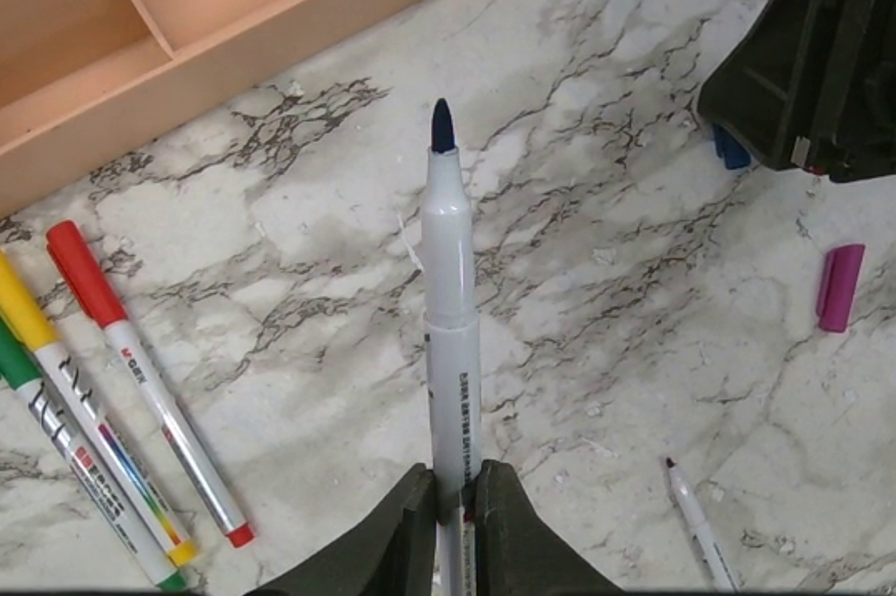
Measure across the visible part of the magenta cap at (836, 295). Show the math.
Real span ~ 4.1 cm
Edges: (829, 332), (846, 246)
Span in the image = sqrt((846 - 829)**2 + (332 - 246)**2) = 88 px
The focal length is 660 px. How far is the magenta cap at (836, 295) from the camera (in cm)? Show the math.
Distance = focal length * real span / span in the image = 660 * 4.1 / 88 = 30.7 cm
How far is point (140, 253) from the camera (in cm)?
26.0
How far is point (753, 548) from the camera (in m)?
0.310
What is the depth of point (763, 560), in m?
0.312
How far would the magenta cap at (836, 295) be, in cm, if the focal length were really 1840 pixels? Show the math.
Distance = focal length * real span / span in the image = 1840 * 4.1 / 88 = 85.7 cm
